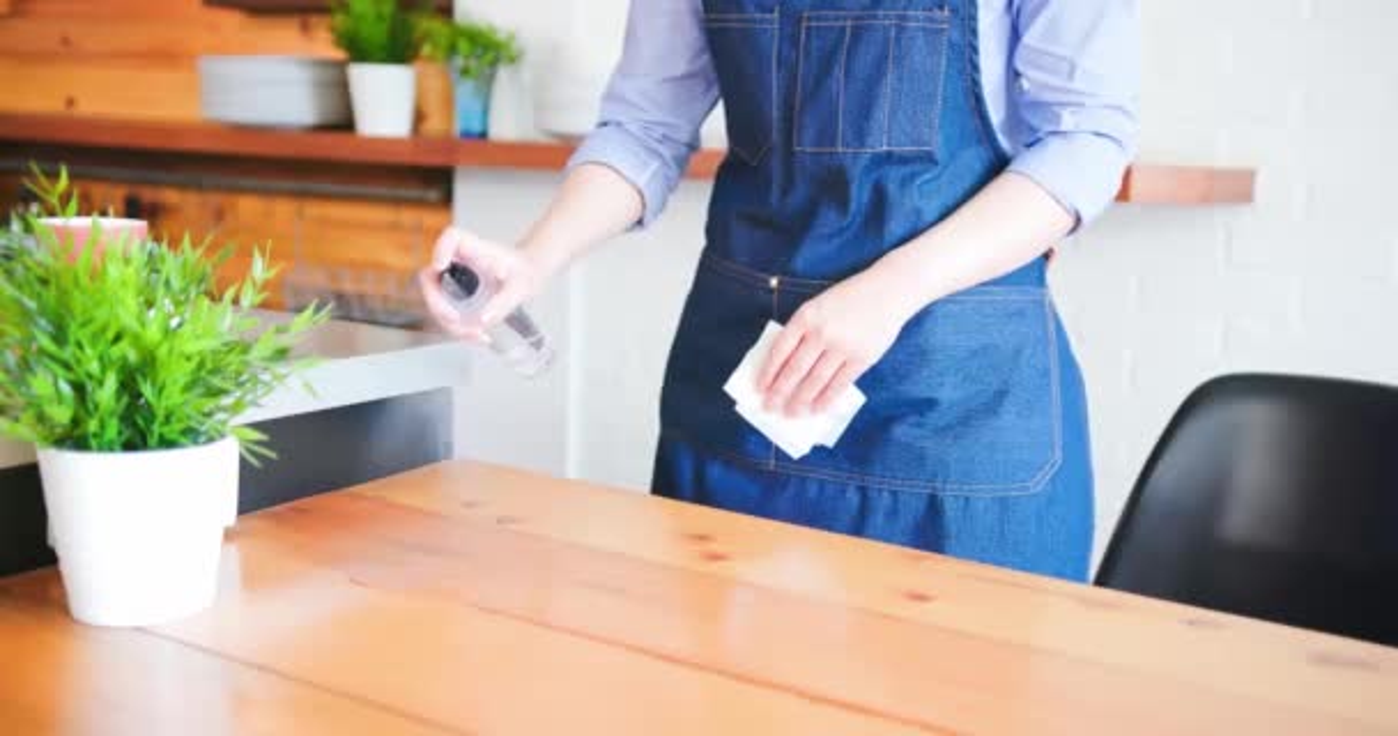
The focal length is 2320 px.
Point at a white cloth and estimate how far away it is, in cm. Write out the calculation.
Location: (778, 422)
Endpoints: (734, 371), (838, 440)
Size in pixels = √((838 - 734)² + (440 - 371)²) = 125 px
True size ≈ 11.1 cm
Depth = focal length · true size / size in pixels = 2320 · 11.1 / 125 = 206.0 cm
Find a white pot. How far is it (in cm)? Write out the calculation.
Location: (139, 530)
Endpoints: (63, 578), (235, 468)
Size in pixels = √((235 - 63)² + (578 - 468)²) = 204 px
True size ≈ 14.4 cm
Depth = focal length · true size / size in pixels = 2320 · 14.4 / 204 = 163.8 cm
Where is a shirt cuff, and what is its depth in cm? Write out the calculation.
Location: (1077, 171)
Endpoints: (1015, 157), (1120, 185)
Size in pixels = √((1120 - 1015)² + (185 - 157)²) = 109 px
True size ≈ 10.0 cm
Depth = focal length · true size / size in pixels = 2320 · 10.0 / 109 = 212.8 cm
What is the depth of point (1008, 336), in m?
2.208
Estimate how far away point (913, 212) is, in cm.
218.0
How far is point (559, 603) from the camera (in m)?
1.708
